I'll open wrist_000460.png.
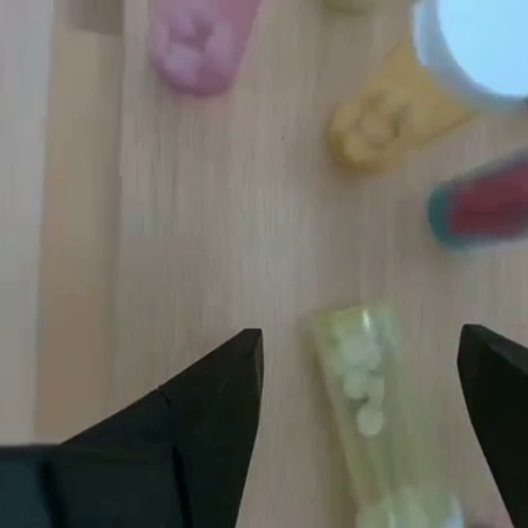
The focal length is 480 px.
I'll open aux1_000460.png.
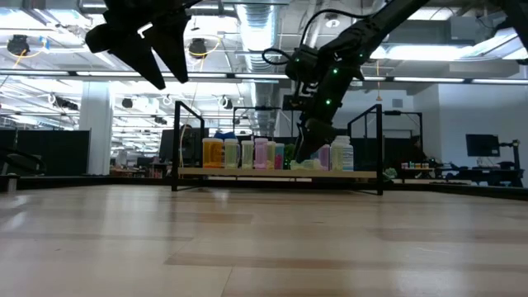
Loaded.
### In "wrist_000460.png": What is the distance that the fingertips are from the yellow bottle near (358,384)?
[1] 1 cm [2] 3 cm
2

